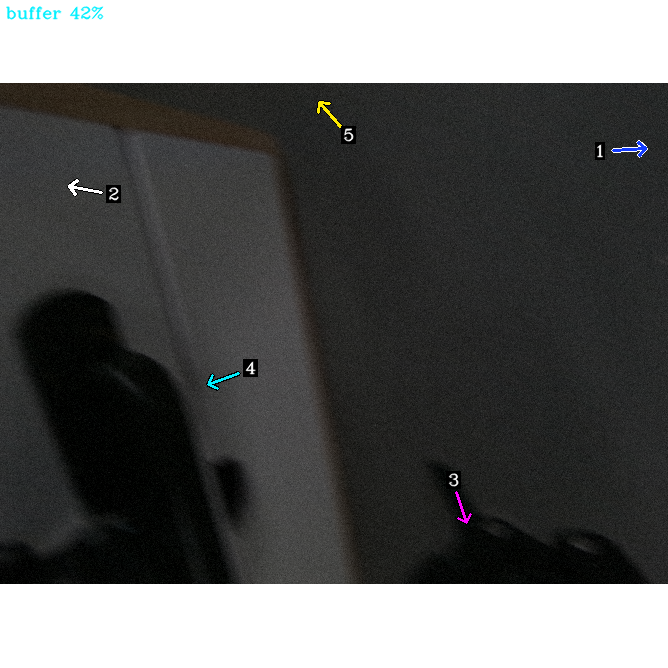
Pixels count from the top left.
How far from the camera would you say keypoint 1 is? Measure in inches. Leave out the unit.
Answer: 7.1
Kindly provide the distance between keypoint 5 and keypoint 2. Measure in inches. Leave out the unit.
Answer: 6.0
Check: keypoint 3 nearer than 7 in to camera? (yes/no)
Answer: yes
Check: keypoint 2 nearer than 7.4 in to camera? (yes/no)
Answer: yes
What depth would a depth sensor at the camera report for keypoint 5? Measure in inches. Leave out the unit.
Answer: 9.0
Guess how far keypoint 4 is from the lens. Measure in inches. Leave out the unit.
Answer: 6.9
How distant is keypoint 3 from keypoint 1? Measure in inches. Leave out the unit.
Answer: 7.2
